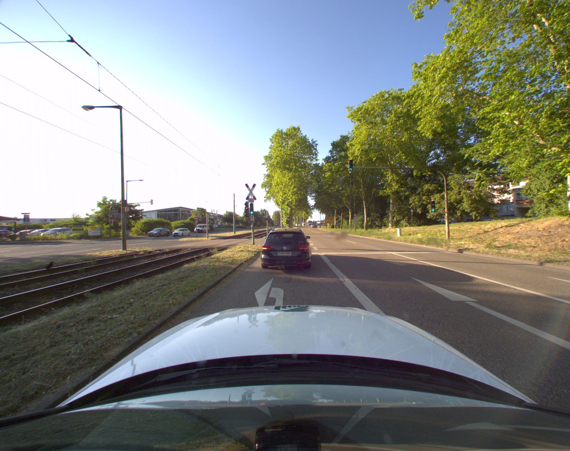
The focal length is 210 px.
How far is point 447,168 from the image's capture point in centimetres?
2751

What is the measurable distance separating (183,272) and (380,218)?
164ft

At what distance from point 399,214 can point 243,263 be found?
112ft

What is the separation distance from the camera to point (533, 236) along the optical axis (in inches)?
444

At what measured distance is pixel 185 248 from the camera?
50.9ft

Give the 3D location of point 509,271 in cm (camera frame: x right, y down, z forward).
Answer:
(692, 147, 669)

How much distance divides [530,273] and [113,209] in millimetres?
48059

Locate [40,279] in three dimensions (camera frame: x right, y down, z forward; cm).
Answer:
(-812, 177, 696)

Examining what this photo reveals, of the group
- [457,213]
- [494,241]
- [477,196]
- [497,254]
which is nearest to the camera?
[497,254]

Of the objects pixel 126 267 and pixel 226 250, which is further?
pixel 226 250

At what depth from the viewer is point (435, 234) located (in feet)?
58.3

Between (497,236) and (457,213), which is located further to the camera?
(457,213)

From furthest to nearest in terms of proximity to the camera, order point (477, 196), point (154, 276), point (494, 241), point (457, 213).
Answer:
point (457, 213), point (477, 196), point (494, 241), point (154, 276)

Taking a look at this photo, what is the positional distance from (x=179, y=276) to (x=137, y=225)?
4962 cm

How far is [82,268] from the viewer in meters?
9.27

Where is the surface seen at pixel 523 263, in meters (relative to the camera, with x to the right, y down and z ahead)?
(8.93, 1.45, 8.11)

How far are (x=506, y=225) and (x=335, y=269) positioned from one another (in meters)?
14.4

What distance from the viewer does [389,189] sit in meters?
30.1

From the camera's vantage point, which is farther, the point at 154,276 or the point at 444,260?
the point at 444,260

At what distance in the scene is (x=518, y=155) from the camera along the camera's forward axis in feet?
49.4

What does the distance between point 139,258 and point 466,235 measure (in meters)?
21.0

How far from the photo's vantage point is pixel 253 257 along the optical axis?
1017cm

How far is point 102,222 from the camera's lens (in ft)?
122
